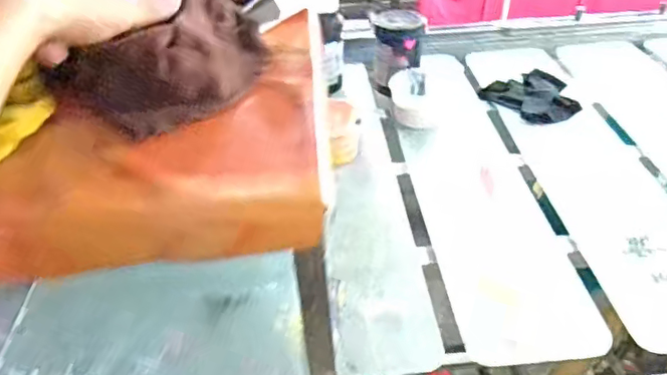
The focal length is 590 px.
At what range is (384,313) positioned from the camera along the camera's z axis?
838 millimetres

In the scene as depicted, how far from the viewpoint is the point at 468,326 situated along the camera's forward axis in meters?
0.82

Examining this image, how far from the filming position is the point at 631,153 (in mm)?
1123

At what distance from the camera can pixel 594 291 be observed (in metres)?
0.87

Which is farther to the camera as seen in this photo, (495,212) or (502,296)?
(495,212)

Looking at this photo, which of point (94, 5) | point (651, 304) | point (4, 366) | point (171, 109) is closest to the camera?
point (94, 5)

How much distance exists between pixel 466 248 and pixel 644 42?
2.988 feet

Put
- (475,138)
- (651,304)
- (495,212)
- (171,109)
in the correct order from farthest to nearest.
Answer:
(475,138) → (495,212) → (651,304) → (171,109)

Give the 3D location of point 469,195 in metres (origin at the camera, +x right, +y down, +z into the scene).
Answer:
(0.248, 0.014, 1.070)

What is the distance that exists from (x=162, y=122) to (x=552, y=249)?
27.52 inches

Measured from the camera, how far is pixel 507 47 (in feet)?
4.75

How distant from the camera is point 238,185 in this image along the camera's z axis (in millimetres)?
408

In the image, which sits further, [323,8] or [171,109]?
[323,8]

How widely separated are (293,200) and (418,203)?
0.67 metres

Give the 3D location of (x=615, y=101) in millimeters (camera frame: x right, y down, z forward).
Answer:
(613, -187, 1276)

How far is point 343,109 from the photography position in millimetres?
1111

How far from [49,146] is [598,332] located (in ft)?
2.33

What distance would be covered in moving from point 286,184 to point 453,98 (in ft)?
3.08

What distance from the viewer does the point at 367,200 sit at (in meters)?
1.04

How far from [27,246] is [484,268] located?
0.69 meters

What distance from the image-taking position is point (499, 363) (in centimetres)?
76.5

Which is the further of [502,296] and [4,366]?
[502,296]

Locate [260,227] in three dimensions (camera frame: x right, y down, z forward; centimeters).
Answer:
(-4.9, 2.7, 39.2)
